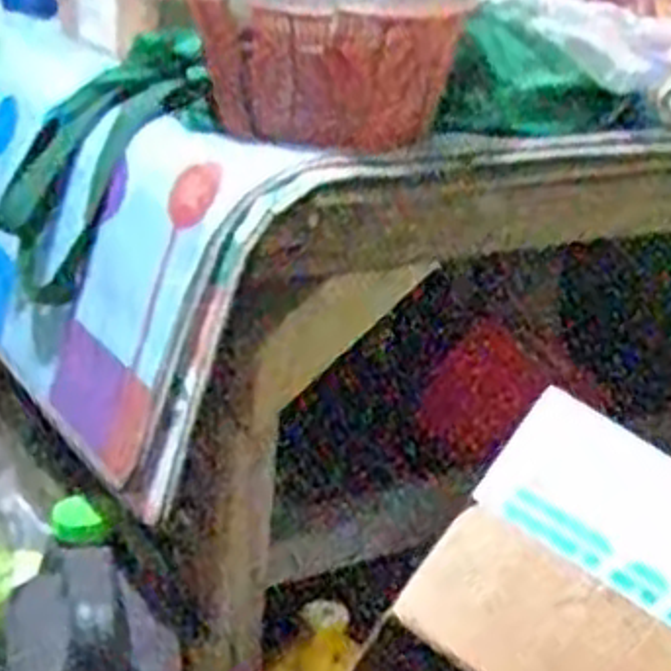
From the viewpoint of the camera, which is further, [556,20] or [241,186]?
[556,20]

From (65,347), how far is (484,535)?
33.9 centimetres

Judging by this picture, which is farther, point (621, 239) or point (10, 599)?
point (621, 239)

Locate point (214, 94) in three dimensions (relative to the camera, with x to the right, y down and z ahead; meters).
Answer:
(-0.082, -0.163, 0.825)

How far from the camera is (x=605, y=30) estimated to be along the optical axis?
33.43 inches

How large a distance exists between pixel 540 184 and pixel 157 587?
39.5cm

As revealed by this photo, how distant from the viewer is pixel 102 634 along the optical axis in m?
0.811

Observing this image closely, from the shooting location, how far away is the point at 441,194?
0.794 meters

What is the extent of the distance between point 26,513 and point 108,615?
317 mm

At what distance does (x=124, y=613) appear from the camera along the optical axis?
814 millimetres

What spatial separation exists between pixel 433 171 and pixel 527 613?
28.8 cm

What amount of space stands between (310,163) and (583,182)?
23.7 cm

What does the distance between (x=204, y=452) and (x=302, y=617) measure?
20.2 cm

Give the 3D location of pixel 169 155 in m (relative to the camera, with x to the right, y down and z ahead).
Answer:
(-0.109, -0.118, 0.800)

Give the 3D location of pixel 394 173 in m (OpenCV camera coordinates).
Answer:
(0.037, -0.102, 0.754)

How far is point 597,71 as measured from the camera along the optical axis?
851mm

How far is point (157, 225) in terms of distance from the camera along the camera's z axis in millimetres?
813

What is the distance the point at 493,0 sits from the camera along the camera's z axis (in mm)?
866

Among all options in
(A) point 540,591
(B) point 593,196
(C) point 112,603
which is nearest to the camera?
(A) point 540,591

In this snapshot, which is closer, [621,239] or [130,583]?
[130,583]

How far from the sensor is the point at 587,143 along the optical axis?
0.852m

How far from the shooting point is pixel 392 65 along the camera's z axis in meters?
0.756

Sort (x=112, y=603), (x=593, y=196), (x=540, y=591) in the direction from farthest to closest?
1. (x=593, y=196)
2. (x=112, y=603)
3. (x=540, y=591)
